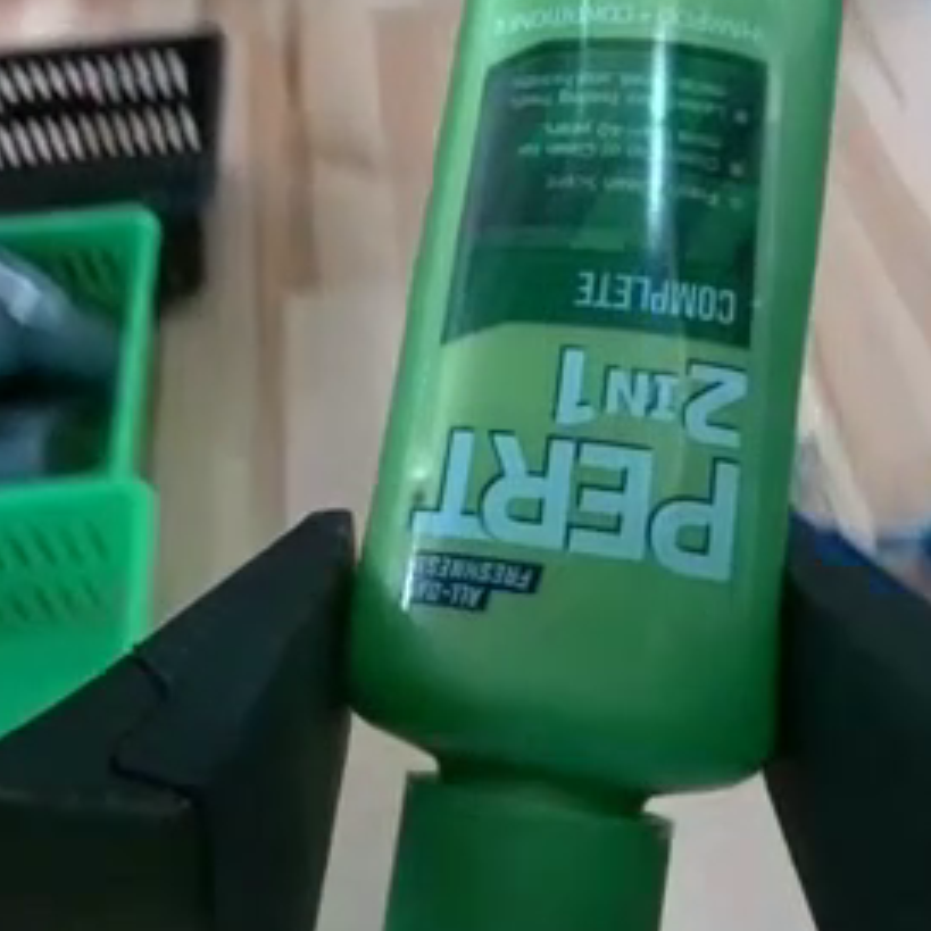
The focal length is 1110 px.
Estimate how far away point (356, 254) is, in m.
0.428
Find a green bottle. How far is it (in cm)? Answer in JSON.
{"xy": [605, 332], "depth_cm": 9.2}
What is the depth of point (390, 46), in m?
0.527
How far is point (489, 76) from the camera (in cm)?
10.5
